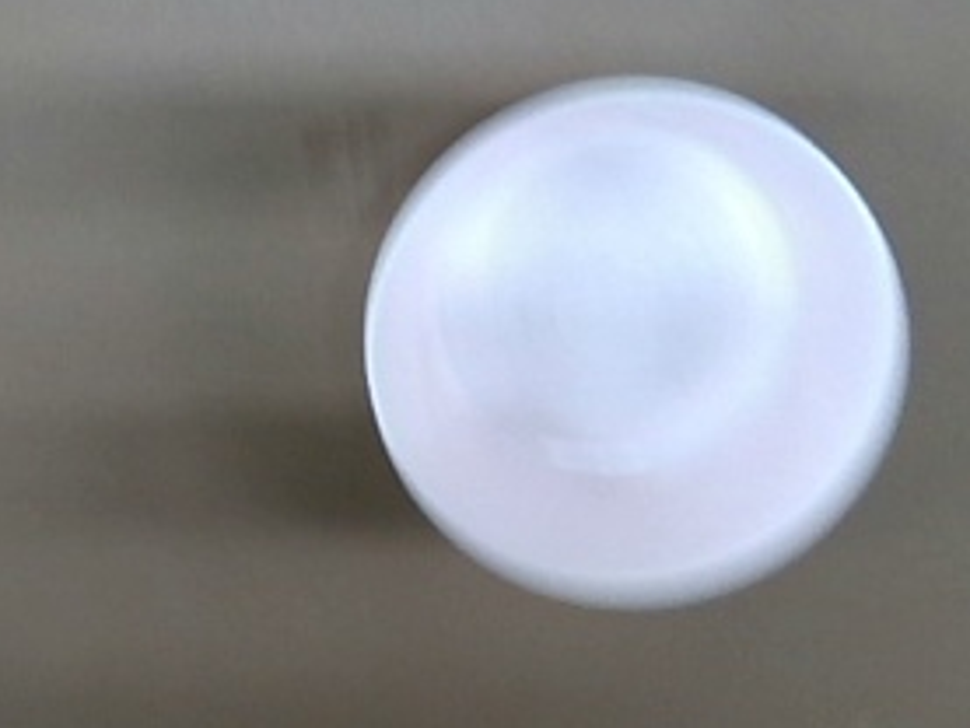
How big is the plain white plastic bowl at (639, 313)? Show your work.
Physical size ≈ 13.2 cm
Opposite edges: (445, 532), (824, 154)
Size in pixels = √((824 − 445)² + (532 − 154)²) = 535 px
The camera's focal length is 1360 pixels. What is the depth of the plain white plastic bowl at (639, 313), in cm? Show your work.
Depth = focal length × physical size / size in pixels = 1360 × 13.2 / 535 = 33.6 cm
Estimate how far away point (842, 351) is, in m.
0.331
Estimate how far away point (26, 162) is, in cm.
35.2
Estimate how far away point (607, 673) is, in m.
0.374
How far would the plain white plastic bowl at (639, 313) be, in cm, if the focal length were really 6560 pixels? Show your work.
Depth = focal length × physical size / size in pixels = 6560 × 13.2 / 535 = 161.9 cm
